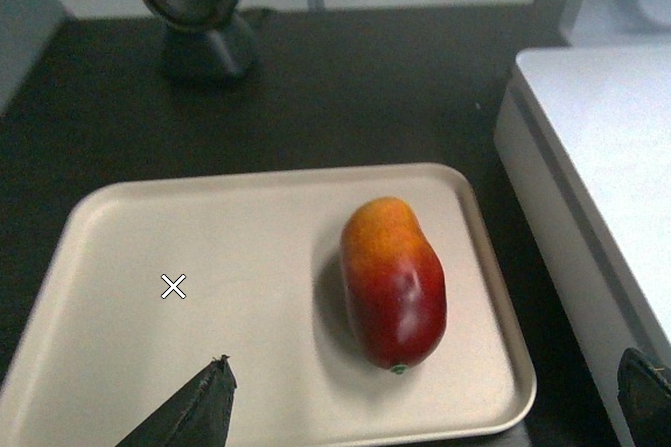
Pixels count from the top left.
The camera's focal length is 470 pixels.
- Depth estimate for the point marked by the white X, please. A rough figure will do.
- 32 centimetres
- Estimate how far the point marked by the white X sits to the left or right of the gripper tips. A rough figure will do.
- Left 15 centimetres
